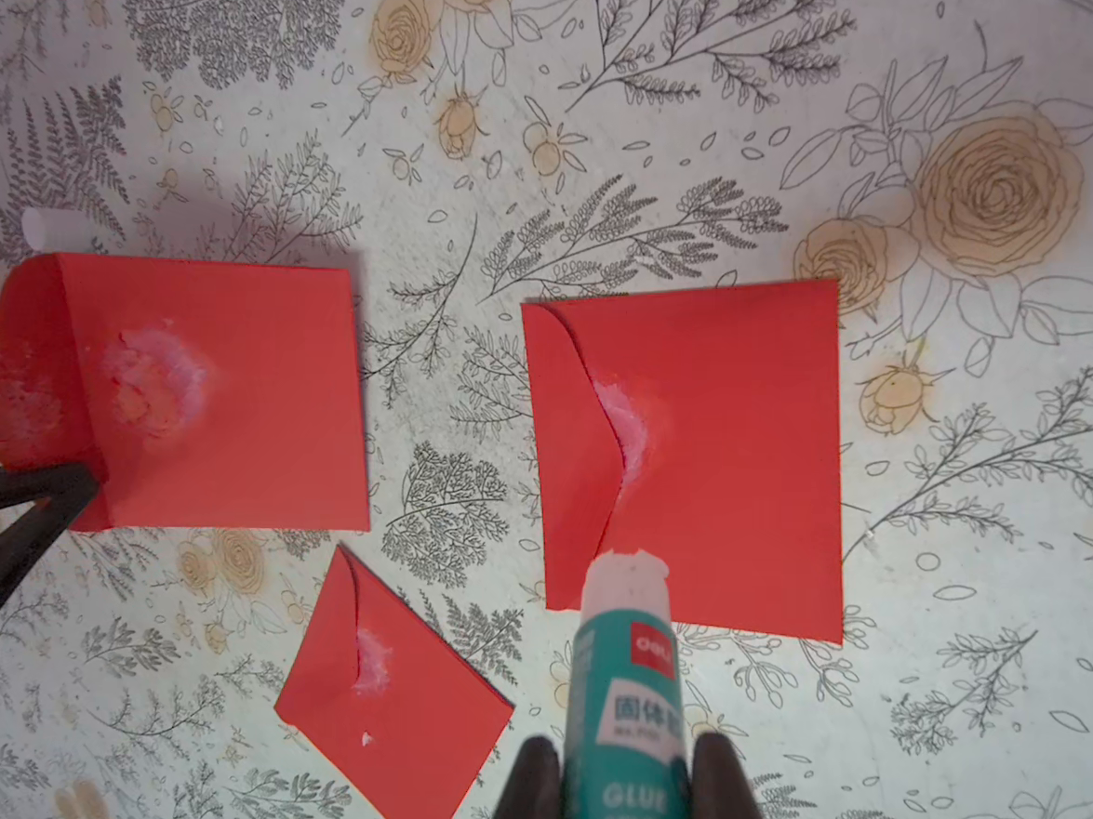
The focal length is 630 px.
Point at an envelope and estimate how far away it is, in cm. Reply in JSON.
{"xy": [685, 388], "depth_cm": 20.6}
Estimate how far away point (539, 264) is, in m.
0.217
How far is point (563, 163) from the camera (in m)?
0.207
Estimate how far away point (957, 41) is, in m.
0.162
